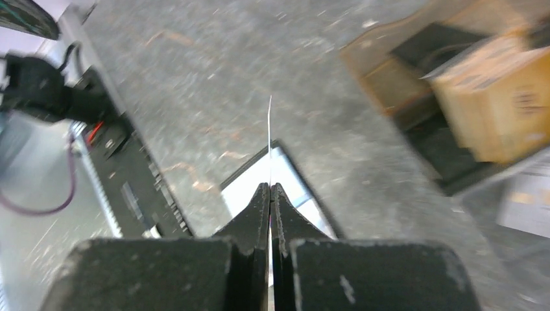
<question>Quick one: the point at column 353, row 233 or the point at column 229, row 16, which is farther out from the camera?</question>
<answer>the point at column 229, row 16</answer>
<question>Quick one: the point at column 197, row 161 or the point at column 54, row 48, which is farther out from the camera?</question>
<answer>the point at column 54, row 48</answer>
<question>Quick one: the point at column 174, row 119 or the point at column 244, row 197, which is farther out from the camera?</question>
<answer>the point at column 174, row 119</answer>
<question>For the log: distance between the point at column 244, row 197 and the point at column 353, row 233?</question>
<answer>approx. 14.1 centimeters</answer>
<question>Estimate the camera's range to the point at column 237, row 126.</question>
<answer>approx. 38.6 centimeters</answer>
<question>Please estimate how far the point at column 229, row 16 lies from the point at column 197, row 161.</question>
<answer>approx. 22.3 centimeters</answer>
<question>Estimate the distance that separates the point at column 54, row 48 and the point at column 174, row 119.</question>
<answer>approx. 42.1 centimeters</answer>
